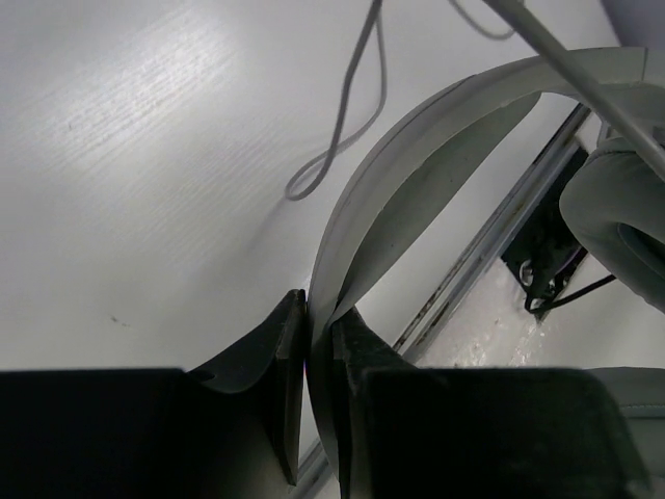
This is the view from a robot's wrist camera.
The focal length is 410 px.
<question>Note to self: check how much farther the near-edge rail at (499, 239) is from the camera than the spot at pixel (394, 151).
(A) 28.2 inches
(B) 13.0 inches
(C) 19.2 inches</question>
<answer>B</answer>
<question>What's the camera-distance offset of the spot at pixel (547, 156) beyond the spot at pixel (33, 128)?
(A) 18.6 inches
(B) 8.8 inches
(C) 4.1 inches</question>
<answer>B</answer>
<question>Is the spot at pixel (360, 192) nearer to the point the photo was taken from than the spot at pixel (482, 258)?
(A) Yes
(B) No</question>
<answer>A</answer>
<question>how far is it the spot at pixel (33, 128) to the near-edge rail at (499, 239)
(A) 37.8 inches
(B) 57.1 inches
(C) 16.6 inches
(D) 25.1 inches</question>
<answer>C</answer>
